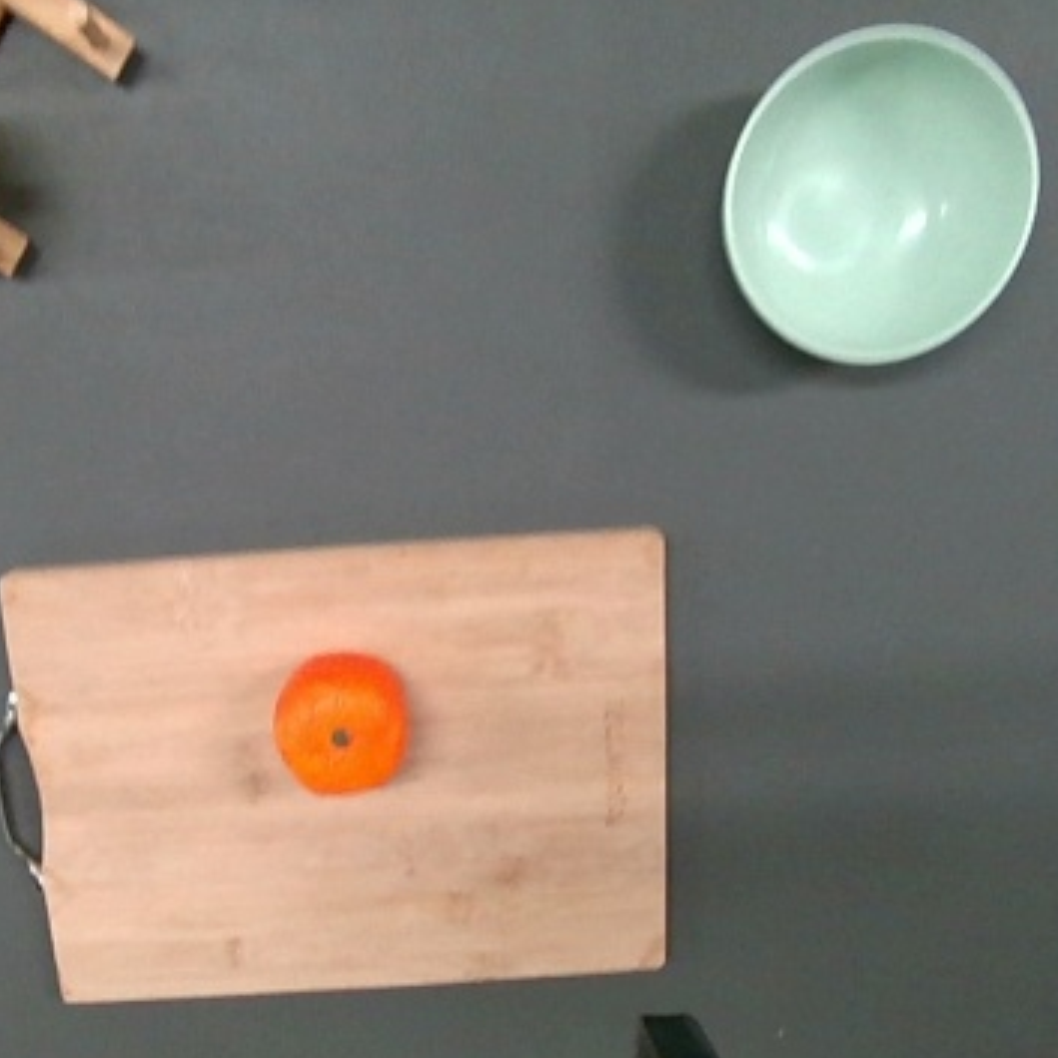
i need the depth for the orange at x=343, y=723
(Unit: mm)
about 535 mm

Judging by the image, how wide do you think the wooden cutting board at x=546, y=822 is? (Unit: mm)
about 327 mm

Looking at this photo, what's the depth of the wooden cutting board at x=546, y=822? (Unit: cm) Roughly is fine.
about 61 cm

